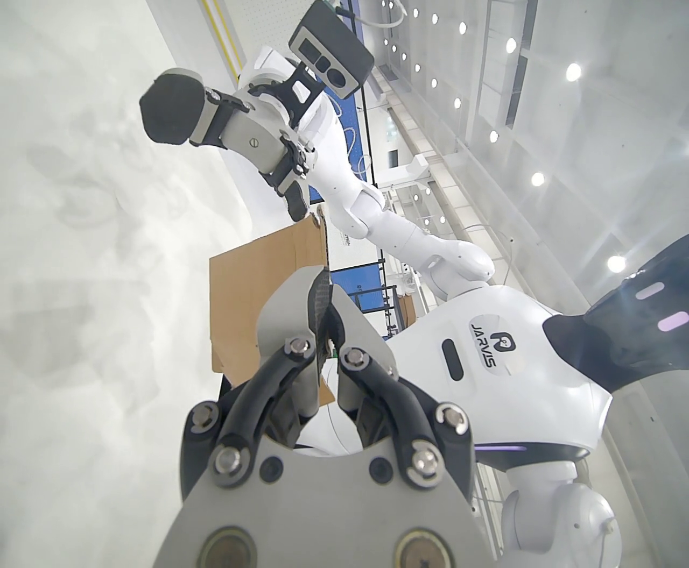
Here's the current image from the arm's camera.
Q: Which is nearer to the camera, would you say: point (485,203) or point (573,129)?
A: point (573,129)
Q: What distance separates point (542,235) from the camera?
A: approximately 3.85 metres
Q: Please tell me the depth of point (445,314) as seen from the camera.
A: approximately 0.46 metres
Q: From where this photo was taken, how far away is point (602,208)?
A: approximately 2.85 metres
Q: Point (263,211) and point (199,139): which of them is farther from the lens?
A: point (263,211)
